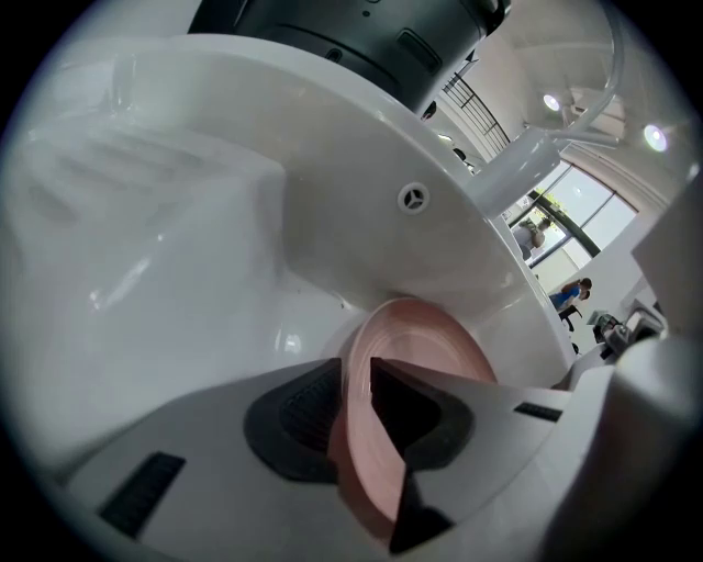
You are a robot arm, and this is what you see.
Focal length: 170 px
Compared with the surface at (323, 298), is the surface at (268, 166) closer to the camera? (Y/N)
Y
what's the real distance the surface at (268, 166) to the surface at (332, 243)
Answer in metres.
roughly 0.079 m
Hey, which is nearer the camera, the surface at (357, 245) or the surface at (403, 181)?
the surface at (403, 181)
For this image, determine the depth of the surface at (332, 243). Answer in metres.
roughly 0.145 m
